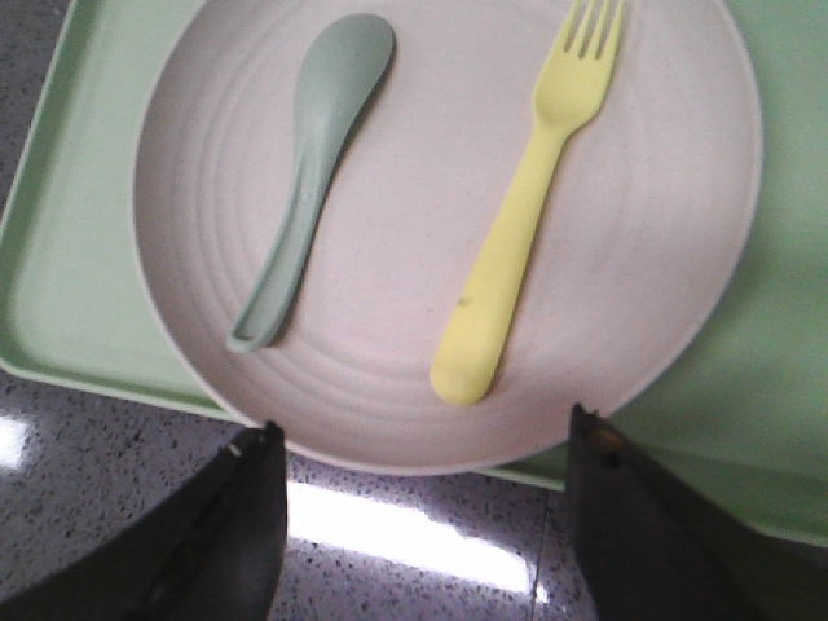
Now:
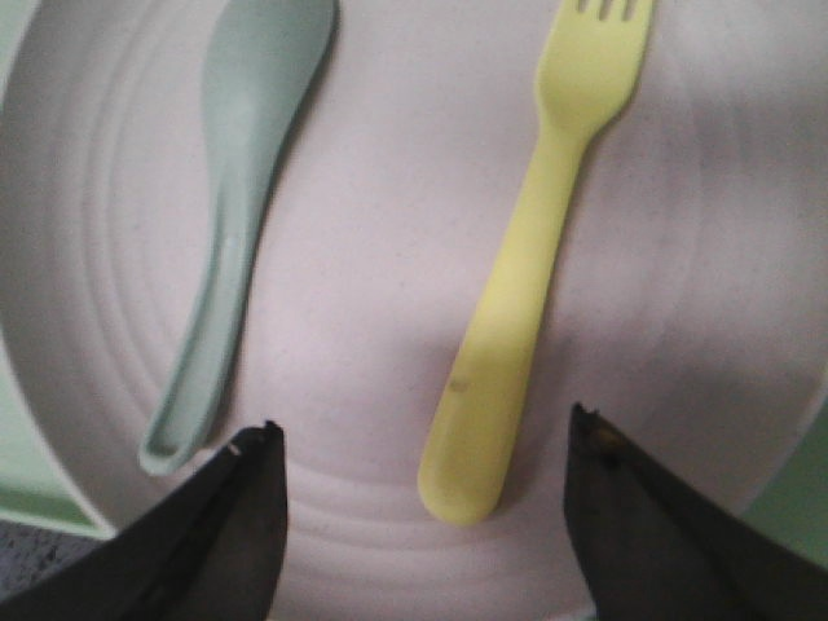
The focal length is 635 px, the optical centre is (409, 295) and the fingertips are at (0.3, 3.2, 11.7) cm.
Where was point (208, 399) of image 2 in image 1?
[279, 307]
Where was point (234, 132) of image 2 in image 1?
[315, 120]
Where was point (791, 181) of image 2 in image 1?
[707, 170]
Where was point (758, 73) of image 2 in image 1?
[688, 97]
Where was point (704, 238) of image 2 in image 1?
[649, 210]
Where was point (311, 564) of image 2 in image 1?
[347, 429]
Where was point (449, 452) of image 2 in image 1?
[454, 351]
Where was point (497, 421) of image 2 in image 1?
[491, 329]
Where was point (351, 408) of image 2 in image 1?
[383, 323]
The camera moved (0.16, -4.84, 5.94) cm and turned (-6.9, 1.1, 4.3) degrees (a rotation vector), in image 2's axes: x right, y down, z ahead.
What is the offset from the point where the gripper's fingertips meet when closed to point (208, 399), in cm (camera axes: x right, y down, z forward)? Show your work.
Match in image 1: (279, 307)
Lens distortion: small
With the camera's turn undone = (279, 307) rotated by (6.9, -1.1, -4.3) degrees = (264, 241)
Parallax in y = 241 - 399 = -158 px
Pixels from centre = 241 - 295 = -54 px
Depth = (focal length * move down - pixels from centre * move ahead) / parallax = (635 * (-4.84) - (-54) * 5.94) / (-158) = (-3073.4 - (-320.76)) / (-158) = -2752.64 / (-158) = 17.4 cm
Right of the camera = (x - centre x) * depth / focal length = (208 - 409) * 17.4 / 635 = -5.5 cm
Down from the camera = (y - centre y) * depth / focal length = (399 - 295) * 17.4 / 635 = 2.8 cm
Offset = (right, down, depth) - fingertips = (-5.5, 2.8, 17.4) - (0.3, 3.2, 11.7) = (-5.8, -0.4, 5.7) cm
Between the fingers? no
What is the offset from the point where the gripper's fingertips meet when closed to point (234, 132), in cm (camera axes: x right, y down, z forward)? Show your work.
Match in image 1: (315, 120)
Lens distortion: small
With the camera's turn undone = (315, 120) rotated by (6.9, -1.1, -4.3) degrees = (282, 42)
Parallax in y = 42 - 132 = -90 px
Pixels from centre = 42 - 295 = -253 px
Depth = (focal length * move down - pixels from centre * move ahead) / parallax = (635 * (-4.84) - (-253) * 5.94) / (-90) = (-3073.4 - (-1502.82)) / (-90) = -1570.58 / (-90) = 17.5 cm
Right of the camera = (x - centre x) * depth / focal length = (234 - 409) * 17.5 / 635 = -4.8 cm
Down from the camera = (y - centre y) * depth / focal length = (132 - 295) * 17.5 / 635 = -4.5 cm
Offset = (right, down, depth) - fingertips = (-4.8, -4.5, 17.5) - (0.3, 3.2, 11.7) = (-5.1, -7.7, 5.8) cm
Between the fingers? no
